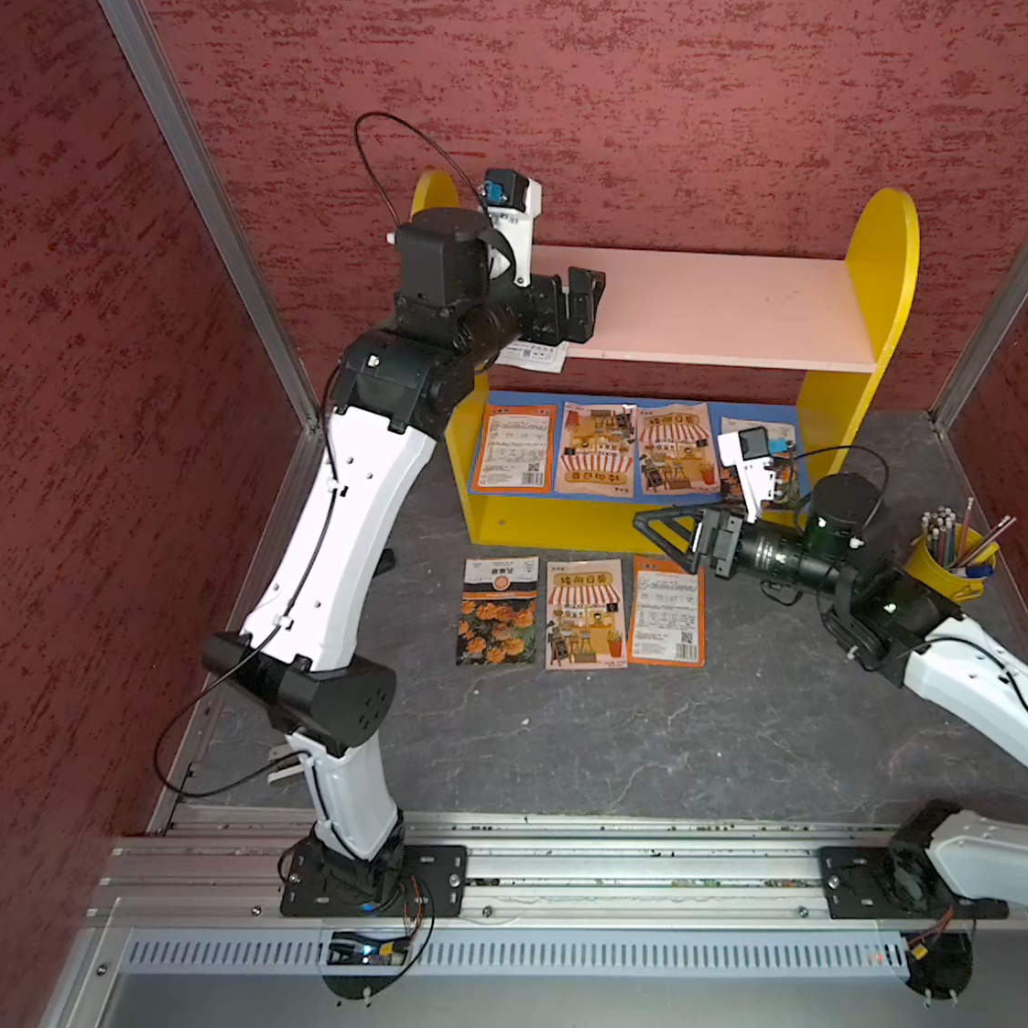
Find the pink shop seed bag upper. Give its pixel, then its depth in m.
(584, 598), 0.984 m
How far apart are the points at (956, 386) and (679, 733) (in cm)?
80.1
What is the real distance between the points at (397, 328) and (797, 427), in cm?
67.4
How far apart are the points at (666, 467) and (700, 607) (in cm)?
21.5
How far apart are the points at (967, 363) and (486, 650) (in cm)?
93.7
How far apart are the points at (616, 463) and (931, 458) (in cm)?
61.5
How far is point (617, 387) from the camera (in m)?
1.234
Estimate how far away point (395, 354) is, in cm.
47.6
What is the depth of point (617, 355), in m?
0.733
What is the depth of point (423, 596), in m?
0.992
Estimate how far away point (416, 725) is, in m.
0.871
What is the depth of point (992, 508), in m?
1.140
